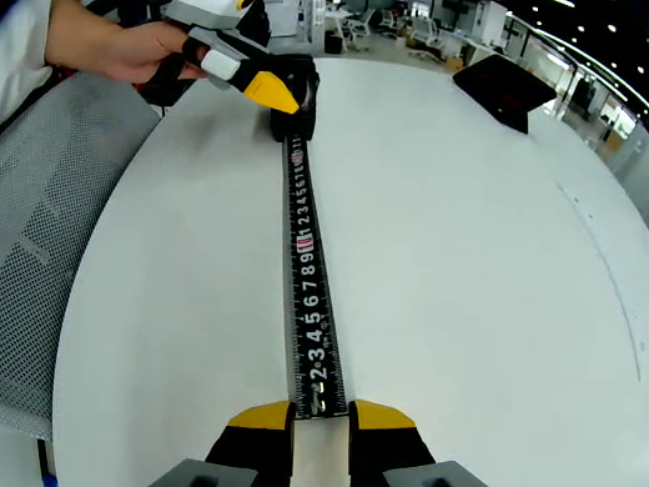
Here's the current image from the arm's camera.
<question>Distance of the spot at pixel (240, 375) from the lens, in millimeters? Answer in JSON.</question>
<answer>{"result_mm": 128}</answer>
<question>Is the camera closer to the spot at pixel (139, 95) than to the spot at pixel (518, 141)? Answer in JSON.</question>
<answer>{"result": true}</answer>
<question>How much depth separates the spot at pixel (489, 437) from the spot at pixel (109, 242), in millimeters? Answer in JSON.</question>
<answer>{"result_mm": 73}</answer>
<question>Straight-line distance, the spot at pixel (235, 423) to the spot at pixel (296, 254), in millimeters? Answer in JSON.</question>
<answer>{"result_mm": 110}</answer>
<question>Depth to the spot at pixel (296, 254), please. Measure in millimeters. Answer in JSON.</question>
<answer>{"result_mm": 166}</answer>
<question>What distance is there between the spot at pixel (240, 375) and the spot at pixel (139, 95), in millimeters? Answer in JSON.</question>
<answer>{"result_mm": 413}</answer>
